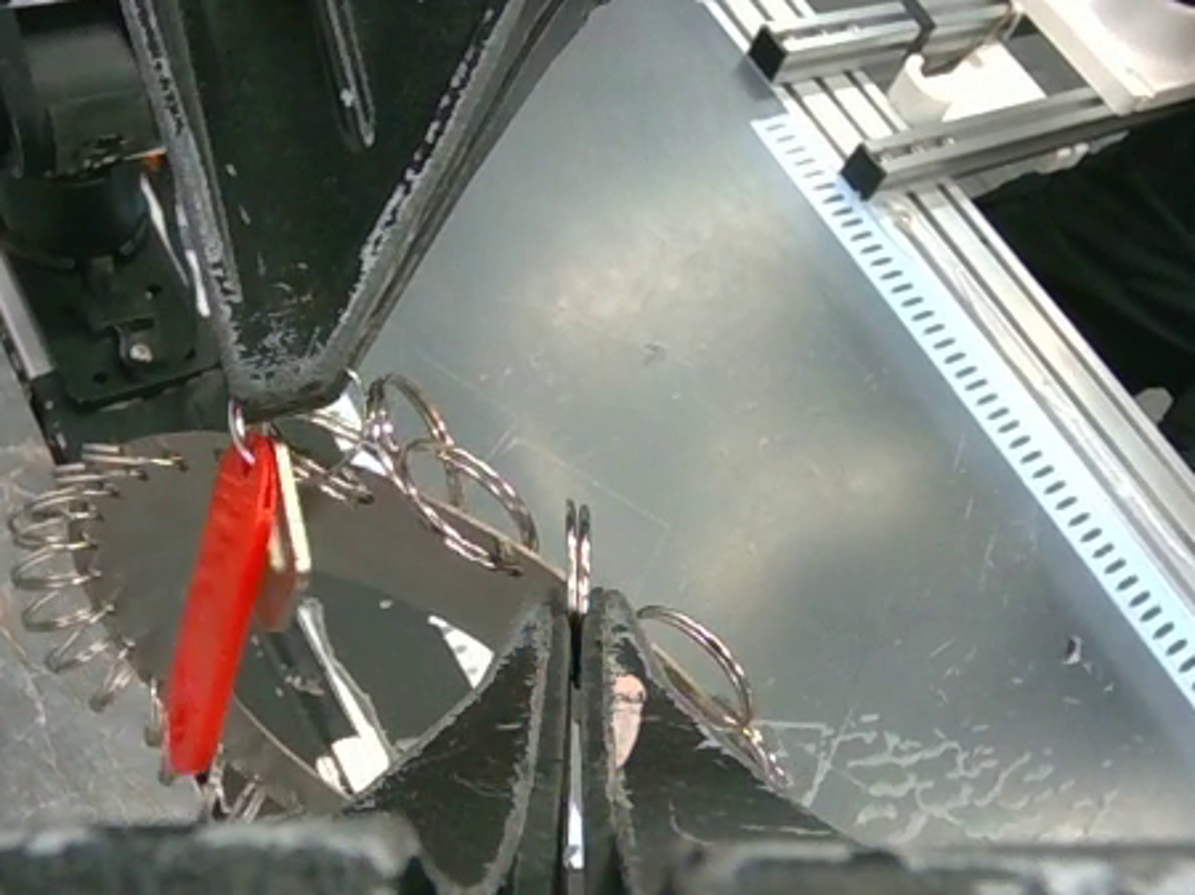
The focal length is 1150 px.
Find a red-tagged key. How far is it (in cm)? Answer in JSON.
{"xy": [240, 511], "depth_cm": 14.6}
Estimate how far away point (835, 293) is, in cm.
69.2
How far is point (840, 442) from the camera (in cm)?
63.3
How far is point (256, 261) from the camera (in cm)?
14.5
